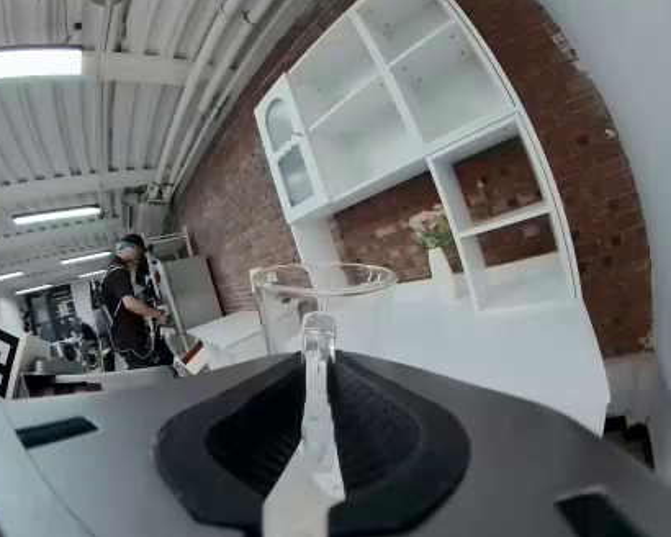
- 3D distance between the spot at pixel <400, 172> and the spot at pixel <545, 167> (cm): 46
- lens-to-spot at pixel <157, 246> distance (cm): 313
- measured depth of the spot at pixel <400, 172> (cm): 81
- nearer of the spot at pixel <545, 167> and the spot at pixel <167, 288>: spot at pixel <545, 167>
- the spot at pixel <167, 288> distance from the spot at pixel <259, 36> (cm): 266
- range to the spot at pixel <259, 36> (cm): 118
